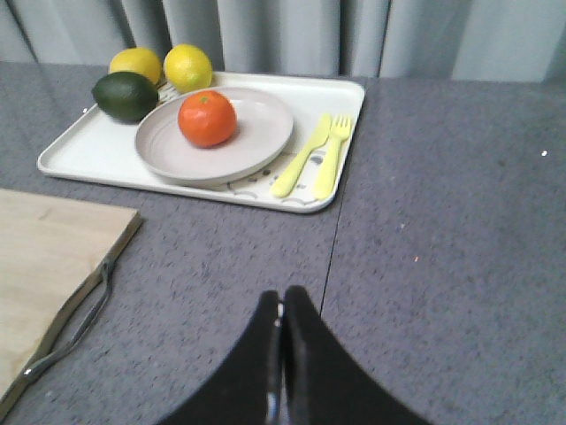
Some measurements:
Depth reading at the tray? Around 0.568 metres.
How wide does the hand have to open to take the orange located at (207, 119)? Around 0.067 metres.
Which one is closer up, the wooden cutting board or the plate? The wooden cutting board.
